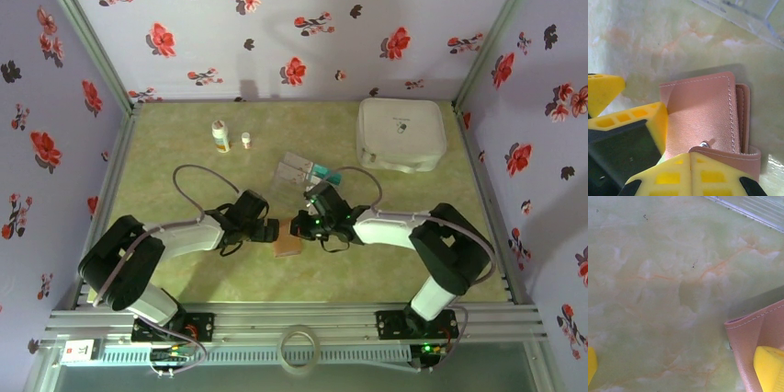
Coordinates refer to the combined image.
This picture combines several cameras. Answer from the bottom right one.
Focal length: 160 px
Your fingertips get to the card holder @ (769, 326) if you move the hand 5.7 centimeters to the right, 0.9 centimeters up and 0.5 centimeters forward.
